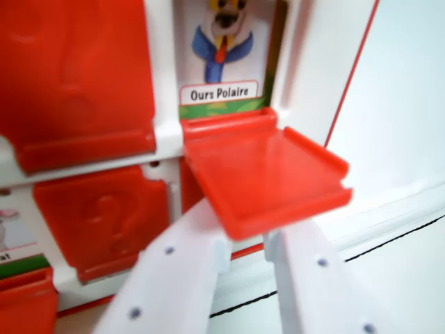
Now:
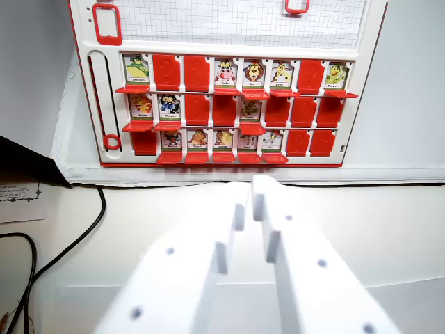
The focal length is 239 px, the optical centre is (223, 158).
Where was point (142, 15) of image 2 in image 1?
out of view
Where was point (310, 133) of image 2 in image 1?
[166, 172]
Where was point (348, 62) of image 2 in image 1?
out of view
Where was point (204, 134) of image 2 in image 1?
out of view
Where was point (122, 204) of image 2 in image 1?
out of view
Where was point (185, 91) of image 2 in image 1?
out of view
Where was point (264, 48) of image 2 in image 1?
out of view
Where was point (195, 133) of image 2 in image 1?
out of view
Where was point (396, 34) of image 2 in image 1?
out of view
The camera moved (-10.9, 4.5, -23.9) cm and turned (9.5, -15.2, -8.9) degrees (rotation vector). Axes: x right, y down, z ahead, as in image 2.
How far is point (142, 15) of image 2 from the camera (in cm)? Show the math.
Match in image 1: out of view, so can't triangulate
Depth ≈ 23.6 cm
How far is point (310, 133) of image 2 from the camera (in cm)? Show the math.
Match in image 1: (166, 172)
Lens distortion: small
Without the rotation = (166, 172) rotated by (-9.5, 15.2, 8.9) degrees = (225, 208)
Disparity in x = 225 − 310 = -85 px
Pixels from centre = 225 − 223 = 2 px
Depth = (focal length × move right − pixels from centre × move ahead) / disparity = (239 × (-10.9) − 2 × (-23.9)) / (-85) = (-2605.1 − (-47.8)) / (-85) = -2557.3 / (-85) = 30.1 cm
